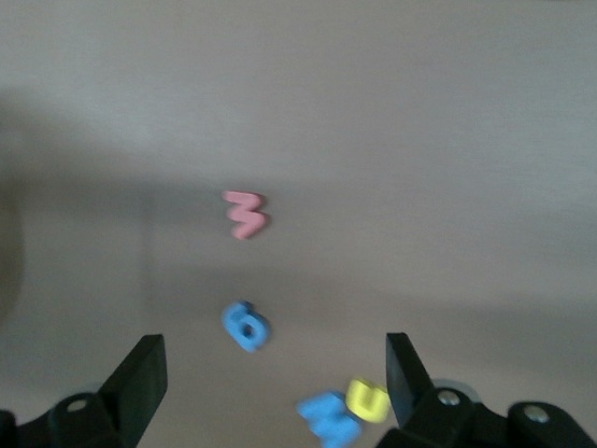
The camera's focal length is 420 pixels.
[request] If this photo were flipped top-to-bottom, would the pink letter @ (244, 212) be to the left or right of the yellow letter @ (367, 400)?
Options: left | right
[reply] left
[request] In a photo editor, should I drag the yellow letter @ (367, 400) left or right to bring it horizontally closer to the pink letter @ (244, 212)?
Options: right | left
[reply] left
